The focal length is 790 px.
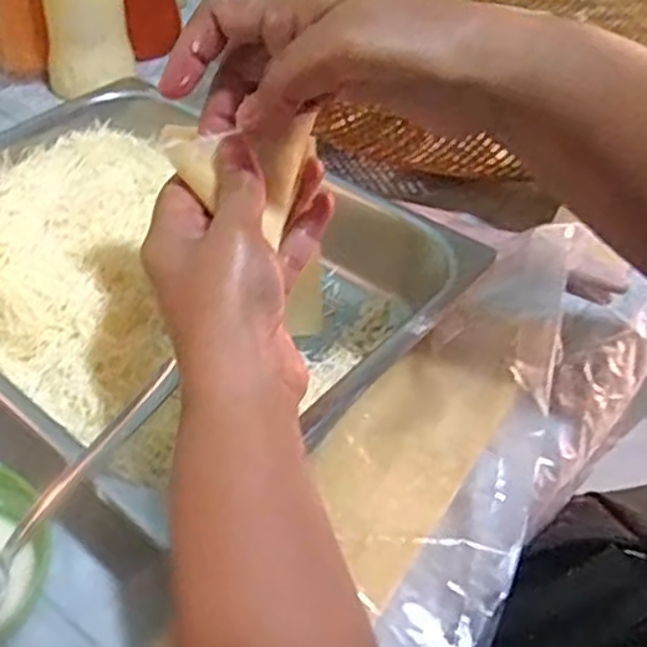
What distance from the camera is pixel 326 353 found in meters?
0.47

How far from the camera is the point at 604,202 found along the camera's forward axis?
33.3cm

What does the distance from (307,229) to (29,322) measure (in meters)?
0.17

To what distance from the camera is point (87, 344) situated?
1.392 ft

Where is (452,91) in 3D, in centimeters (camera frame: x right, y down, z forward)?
(4.5, -8.5, 29.5)

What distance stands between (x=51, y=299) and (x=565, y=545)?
304mm

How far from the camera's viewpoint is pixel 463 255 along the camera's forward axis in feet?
1.51

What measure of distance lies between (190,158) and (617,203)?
177mm

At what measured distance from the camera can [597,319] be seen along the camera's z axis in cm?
51.2

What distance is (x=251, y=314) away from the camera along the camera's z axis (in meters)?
0.31

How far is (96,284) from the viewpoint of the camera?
1.472ft

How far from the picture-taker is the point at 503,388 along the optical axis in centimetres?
45.1

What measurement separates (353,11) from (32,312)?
0.25 m

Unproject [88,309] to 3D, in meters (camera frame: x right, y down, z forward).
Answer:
(-0.136, -0.008, 0.436)

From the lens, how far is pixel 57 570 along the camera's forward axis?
0.36 metres

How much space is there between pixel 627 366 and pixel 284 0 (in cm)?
31.7

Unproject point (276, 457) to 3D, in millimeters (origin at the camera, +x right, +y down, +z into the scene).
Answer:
(-19, 49, 292)
